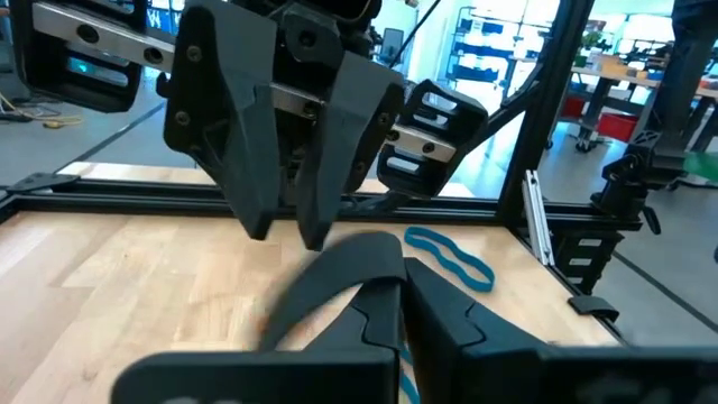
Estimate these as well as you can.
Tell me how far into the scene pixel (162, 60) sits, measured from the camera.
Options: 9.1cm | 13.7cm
13.7cm
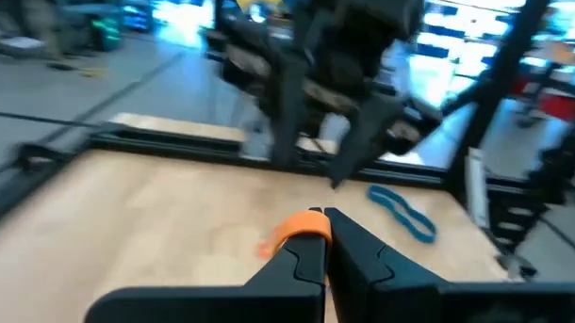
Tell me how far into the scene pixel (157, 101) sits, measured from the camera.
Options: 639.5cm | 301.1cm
301.1cm
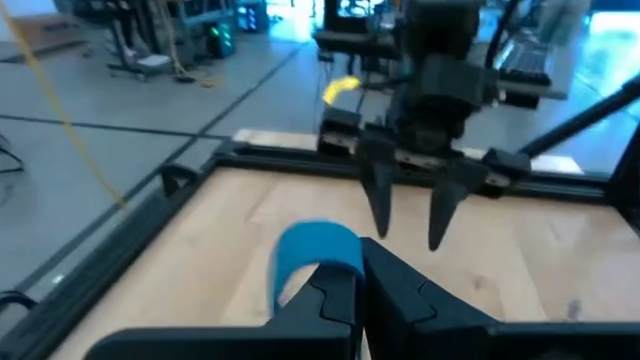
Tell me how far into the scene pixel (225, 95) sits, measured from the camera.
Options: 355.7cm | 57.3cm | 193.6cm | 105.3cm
355.7cm
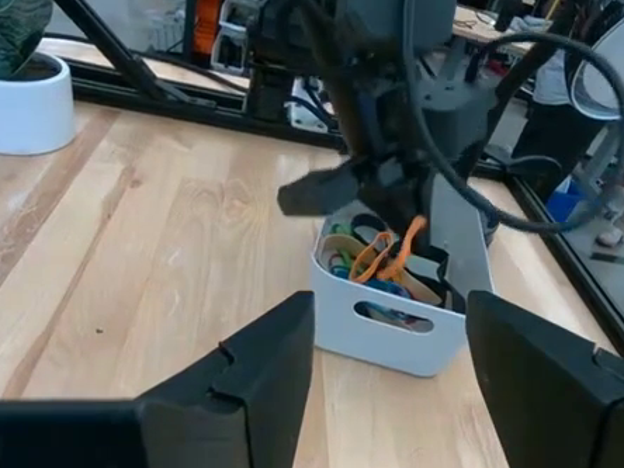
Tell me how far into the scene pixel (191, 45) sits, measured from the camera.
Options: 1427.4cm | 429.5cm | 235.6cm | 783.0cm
235.6cm
